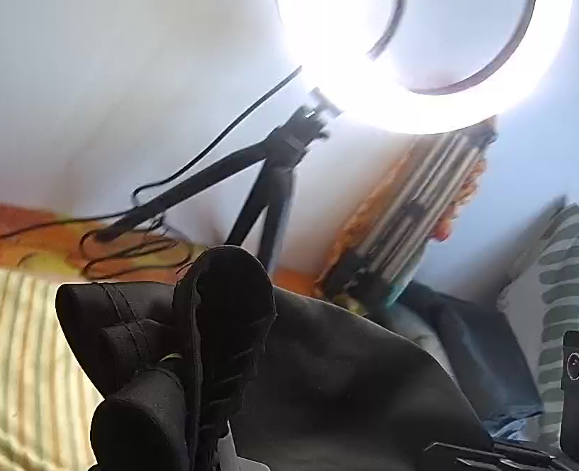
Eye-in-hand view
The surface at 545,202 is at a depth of 0.828 metres.
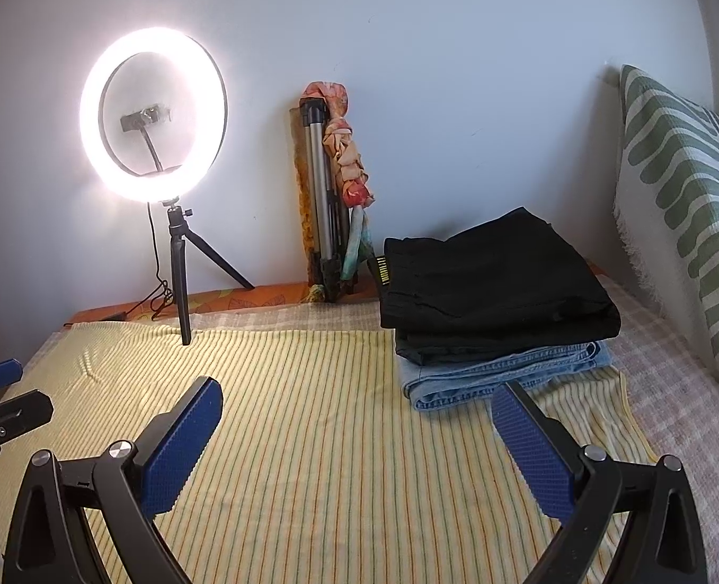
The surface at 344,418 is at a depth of 0.304 metres.
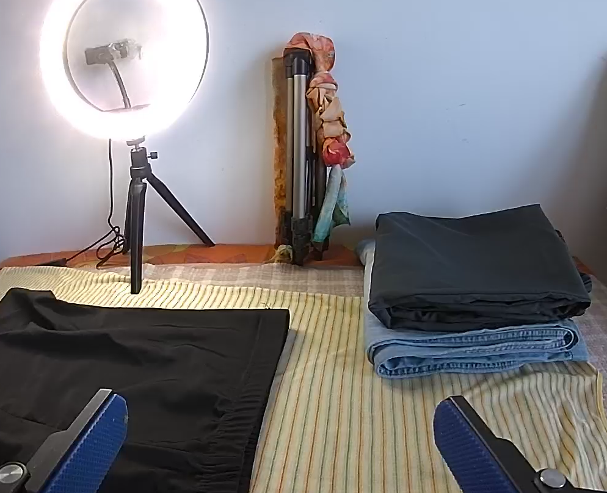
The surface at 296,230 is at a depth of 0.508 metres.
